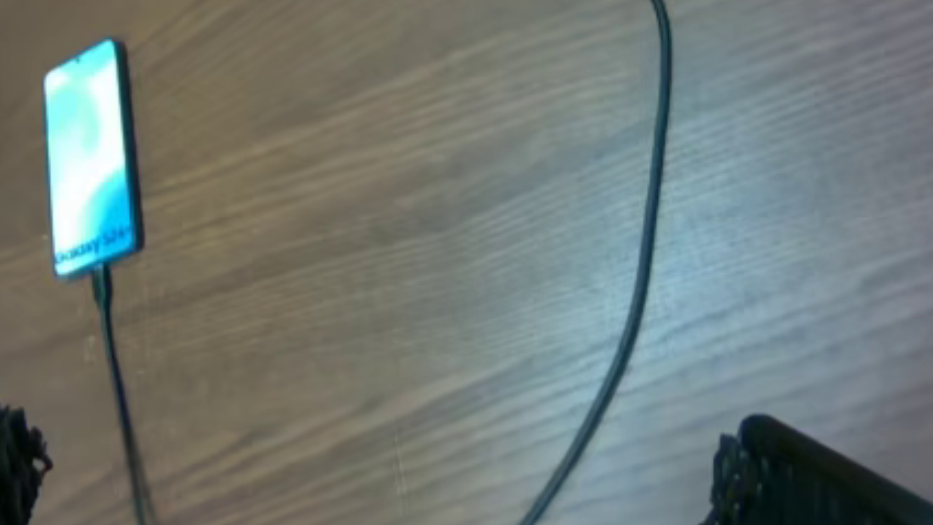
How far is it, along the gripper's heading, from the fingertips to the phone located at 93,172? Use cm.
Approximately 36.7 centimetres
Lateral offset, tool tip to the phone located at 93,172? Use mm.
Left 200 millimetres
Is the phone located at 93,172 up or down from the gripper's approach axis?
Down
